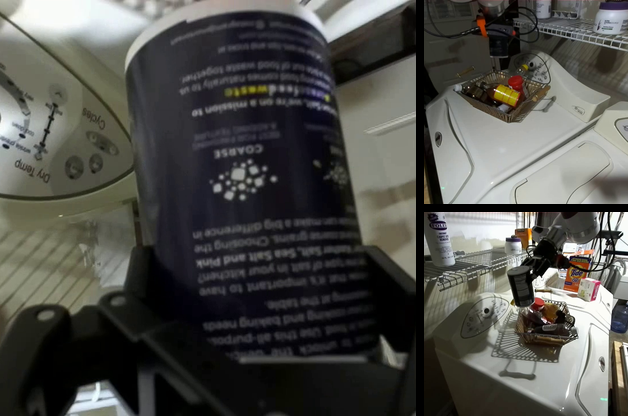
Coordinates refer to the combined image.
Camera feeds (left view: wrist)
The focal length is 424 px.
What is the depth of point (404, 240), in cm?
130.3
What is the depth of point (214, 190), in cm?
13.2
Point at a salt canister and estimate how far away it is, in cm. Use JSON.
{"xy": [242, 145], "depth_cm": 13.2}
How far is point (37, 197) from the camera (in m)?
0.380
